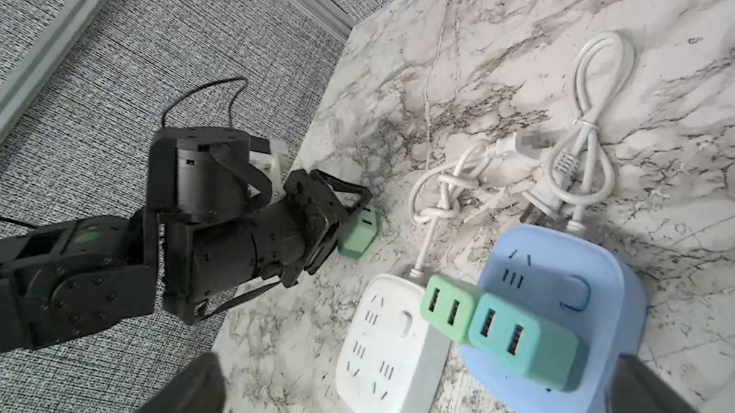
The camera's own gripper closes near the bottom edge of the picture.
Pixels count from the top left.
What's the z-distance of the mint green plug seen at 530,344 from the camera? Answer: 19.4 cm.
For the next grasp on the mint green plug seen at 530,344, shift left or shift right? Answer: Right.
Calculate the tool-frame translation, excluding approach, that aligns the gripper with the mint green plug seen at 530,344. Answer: 4.9 cm right / 7.6 cm down.
